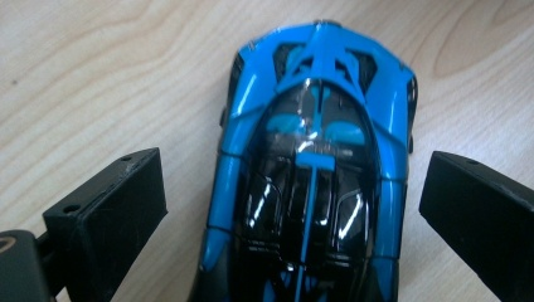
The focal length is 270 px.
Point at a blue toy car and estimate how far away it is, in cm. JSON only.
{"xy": [305, 227], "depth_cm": 7.3}
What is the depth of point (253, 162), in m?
0.082
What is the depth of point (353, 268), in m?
0.073
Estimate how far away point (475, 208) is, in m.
0.071
